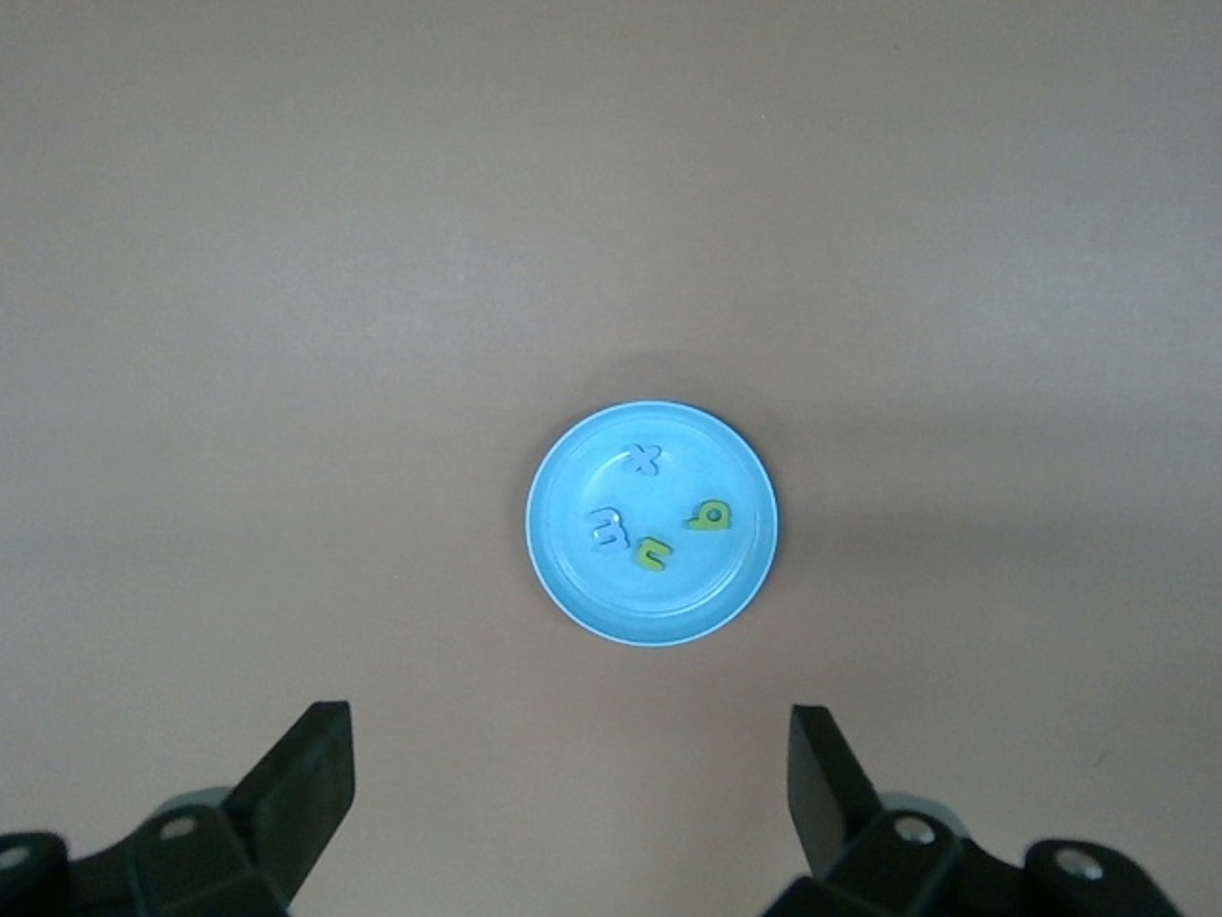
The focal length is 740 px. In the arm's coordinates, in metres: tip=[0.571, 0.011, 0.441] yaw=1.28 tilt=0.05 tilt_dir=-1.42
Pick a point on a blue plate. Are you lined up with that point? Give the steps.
Blue plate: at (652, 507)
Going straight down, the gripper lands at: (631, 482)
Offset right in the picture ≈ 0.017 m
Offset up in the picture ≈ -0.021 m
Picture right, in the arm's axes = (cos(yaw), sin(yaw)) = (cos(1.28), sin(1.28)) = (0.287, 0.958)
Picture up, in the arm's axes = (-sin(yaw), cos(yaw)) = (-0.958, 0.287)
Move = offset right × picture right + offset up × picture up = 0.017 × (0.287, 0.958) + (-0.021) × (-0.958, 0.287) = (0.025, 0.010) m
New position = tip + move = (0.571, 0.011) + (0.025, 0.010) = (0.596, 0.021) m
Distance to move = √(0.025² + 0.010²) = 0.027 m
Lined up (within 0.02 m)? 0.027 ≥ 0.02, so no
